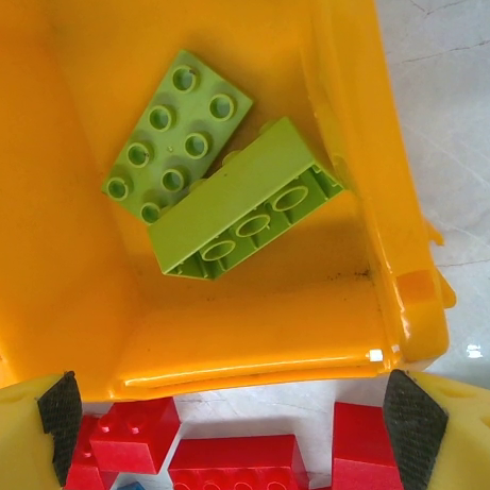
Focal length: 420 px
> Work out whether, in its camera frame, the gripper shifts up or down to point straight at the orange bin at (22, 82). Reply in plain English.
It's up.
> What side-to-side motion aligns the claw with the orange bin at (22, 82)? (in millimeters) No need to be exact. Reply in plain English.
About 71 millimeters to the left, I think.
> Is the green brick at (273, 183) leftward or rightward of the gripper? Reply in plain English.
Right!
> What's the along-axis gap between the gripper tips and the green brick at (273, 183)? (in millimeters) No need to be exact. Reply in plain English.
About 50 millimeters.
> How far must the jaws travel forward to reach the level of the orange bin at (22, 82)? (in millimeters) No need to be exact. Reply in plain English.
It's 82 millimeters.
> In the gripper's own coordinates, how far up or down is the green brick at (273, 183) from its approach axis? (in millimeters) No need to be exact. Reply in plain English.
Move the gripper 32 millimeters up.
